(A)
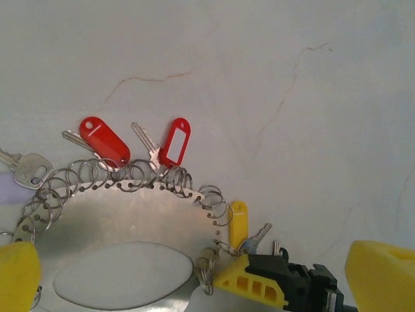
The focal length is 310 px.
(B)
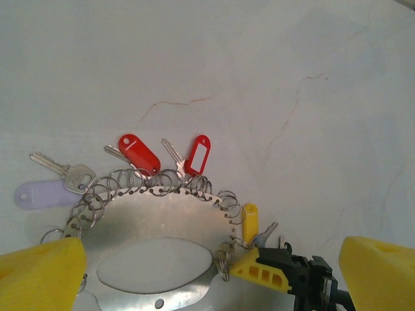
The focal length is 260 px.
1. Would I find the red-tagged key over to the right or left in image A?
left
